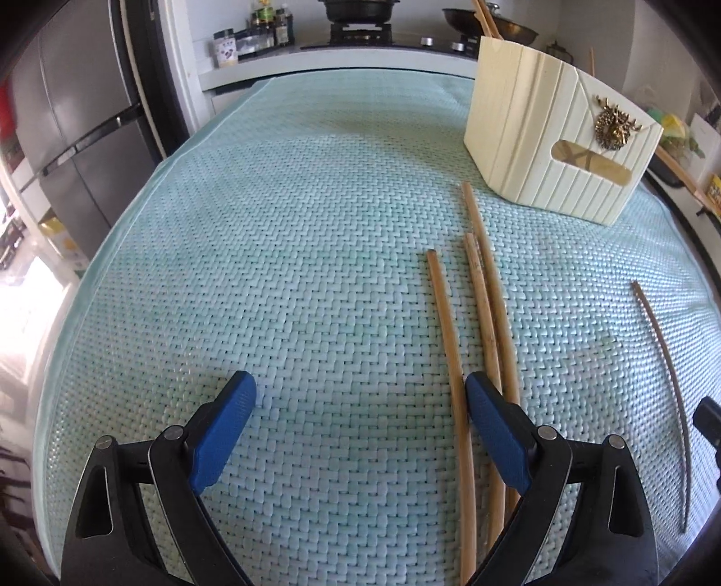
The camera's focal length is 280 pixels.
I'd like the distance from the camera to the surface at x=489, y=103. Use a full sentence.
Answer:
Seen from the camera, the surface at x=489, y=103 lies at a depth of 17.1 centimetres.
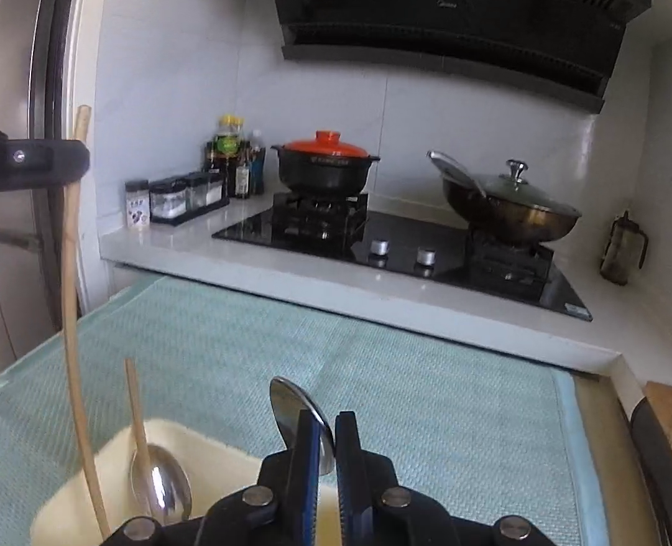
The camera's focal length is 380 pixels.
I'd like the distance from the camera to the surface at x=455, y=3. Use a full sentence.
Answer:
Seen from the camera, the surface at x=455, y=3 lies at a depth of 72.2 centimetres.
